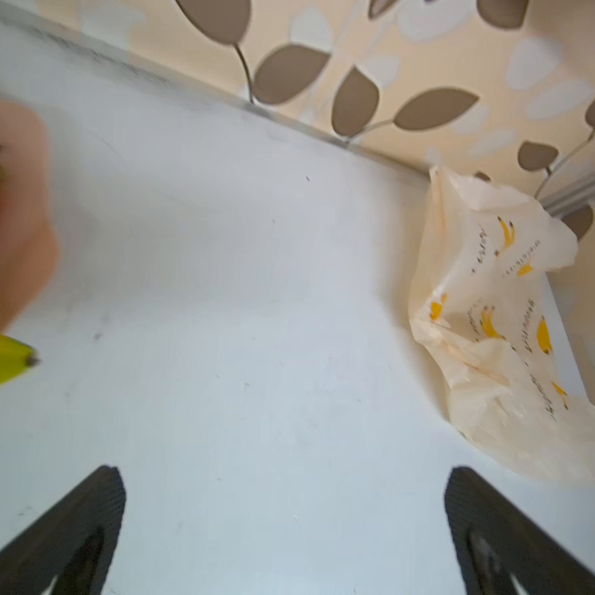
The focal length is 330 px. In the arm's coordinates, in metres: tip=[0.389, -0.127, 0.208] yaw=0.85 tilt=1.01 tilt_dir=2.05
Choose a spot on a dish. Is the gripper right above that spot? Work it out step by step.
Dish: pixel (18, 216)
Spot straight below the gripper: (156, 470)
Offset right in the picture ≈ -0.118 m
Offset up in the picture ≈ 0.144 m
Picture right, in the arm's axes = (cos(yaw), sin(yaw)) = (cos(0.85), sin(0.85)) = (0.660, 0.751)
Picture up, in the arm's axes = (-sin(yaw), cos(yaw)) = (-0.751, 0.660)
Move = offset right * picture right + offset up * picture up = -0.118 * (0.660, 0.751) + 0.144 * (-0.751, 0.660) = (-0.186, 0.006) m
New position = tip + move = (0.389, -0.127) + (-0.186, 0.006) = (0.203, -0.121) m
Length of the move = sqrt((-0.186)^2 + 0.006^2) = 0.186 m
Lined up (within 0.02 m)? 0.186 >= 0.02, so no
